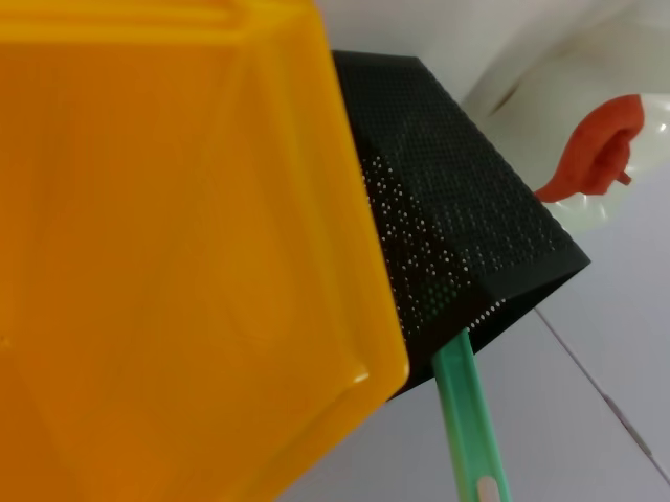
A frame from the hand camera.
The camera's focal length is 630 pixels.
Q: Compute the depth of pixel x=607, y=209 in camera coordinates.
A: 18.6 inches from the camera.
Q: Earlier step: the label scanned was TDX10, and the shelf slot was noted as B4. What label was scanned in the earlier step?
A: TDX10
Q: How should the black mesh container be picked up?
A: Grip it gently and keep its contents from spilling.
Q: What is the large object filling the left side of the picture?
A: It is a smooth, glossy orange plastic object that looks like a tray or bin.
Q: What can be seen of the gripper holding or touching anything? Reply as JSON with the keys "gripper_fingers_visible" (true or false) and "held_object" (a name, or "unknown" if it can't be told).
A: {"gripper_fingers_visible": false, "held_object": "unknown"}
Q: Give me the range from the camera to the bin located at x=179, y=240.
A: That's 5.9 inches.
Q: Now determine: pixel x=340, y=322 or pixel x=432, y=179, which is farther from the camera?
A: Pixel x=432, y=179 is further away.
